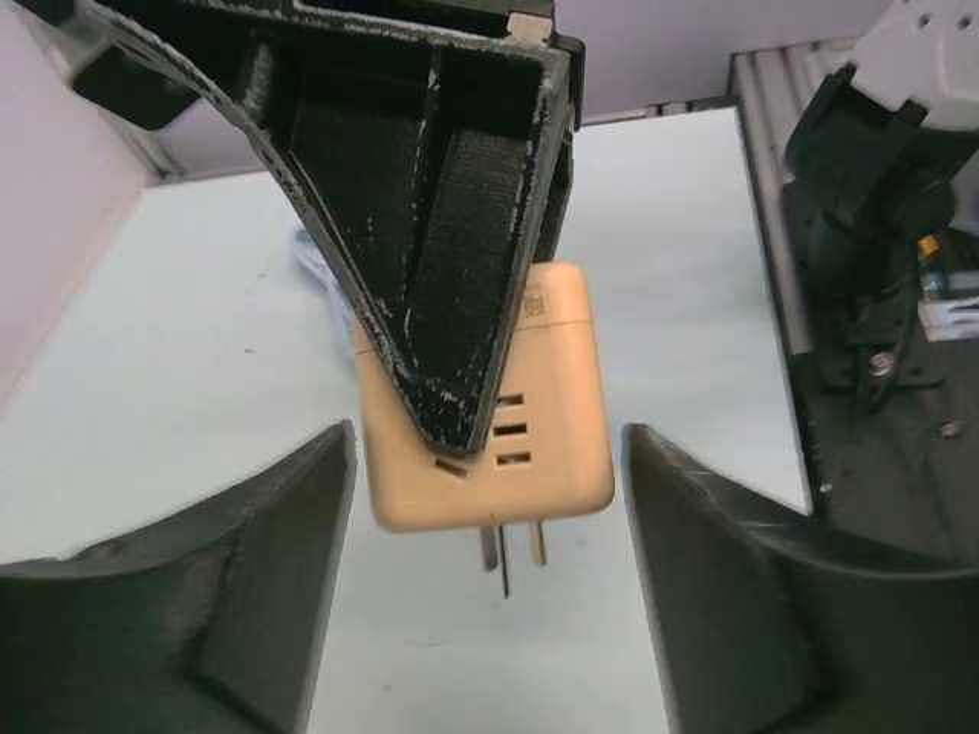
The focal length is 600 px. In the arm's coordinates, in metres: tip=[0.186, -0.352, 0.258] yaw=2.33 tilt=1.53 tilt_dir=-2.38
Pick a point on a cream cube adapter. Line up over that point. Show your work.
Cream cube adapter: pixel (542, 467)
Going straight down, the gripper lands at: (487, 442)
Gap right in the image ≈ 0.016 m
Gap up in the image ≈ -0.015 m
Image right, in the arm's axes = (cos(yaw), sin(yaw)) = (cos(2.33), sin(2.33)) = (-0.688, 0.725)
Image up, in the arm's axes = (-sin(yaw), cos(yaw)) = (-0.725, -0.688)
Move = gap right × image right + gap up × image up = 0.016 × (-0.688, 0.725) + (-0.015) × (-0.725, -0.688) = (0.000, 0.022) m
Goal = tip + move = (0.186, -0.352) + (0.000, 0.022) = (0.186, -0.330) m
Distance to move = √(0.000² + 0.022²) = 0.022 m
Lined up to begin with (within 0.02 m)? 0.022 ≥ 0.02, so no
